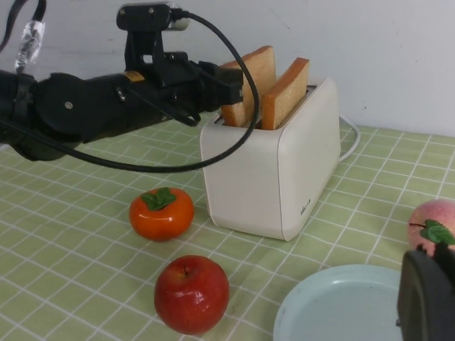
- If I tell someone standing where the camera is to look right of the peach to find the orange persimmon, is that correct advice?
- No.
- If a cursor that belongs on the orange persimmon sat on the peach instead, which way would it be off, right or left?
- Right.
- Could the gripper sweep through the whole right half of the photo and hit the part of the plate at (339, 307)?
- Yes.
